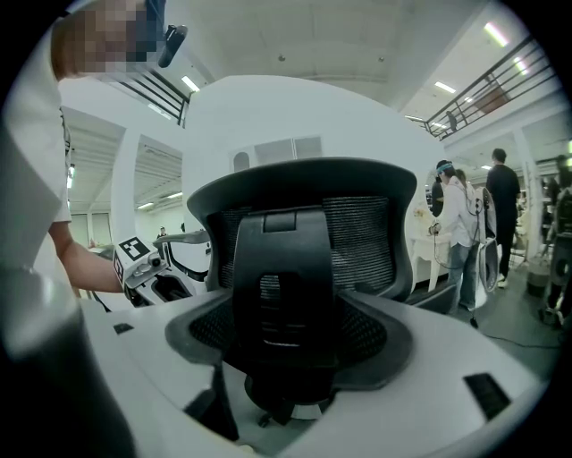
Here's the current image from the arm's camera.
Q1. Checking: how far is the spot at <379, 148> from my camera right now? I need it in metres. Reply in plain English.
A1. Along the camera's viewing axis, the spot at <379, 148> is 1.18 m out.

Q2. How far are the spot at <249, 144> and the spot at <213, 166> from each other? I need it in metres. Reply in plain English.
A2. The spot at <249, 144> and the spot at <213, 166> are 0.57 m apart.

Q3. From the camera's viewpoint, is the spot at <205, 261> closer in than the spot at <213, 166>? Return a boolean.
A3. true

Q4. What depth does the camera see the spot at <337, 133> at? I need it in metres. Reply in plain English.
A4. From the viewpoint of this photo, the spot at <337, 133> is 1.22 m away.

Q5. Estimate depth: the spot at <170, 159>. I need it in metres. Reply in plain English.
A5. From the viewpoint of this photo, the spot at <170, 159> is 2.12 m away.

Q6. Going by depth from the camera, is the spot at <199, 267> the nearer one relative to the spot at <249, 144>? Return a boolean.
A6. true

